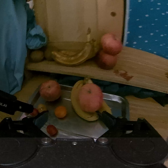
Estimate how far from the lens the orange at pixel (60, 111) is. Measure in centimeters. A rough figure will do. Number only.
25
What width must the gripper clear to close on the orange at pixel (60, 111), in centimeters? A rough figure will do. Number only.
4
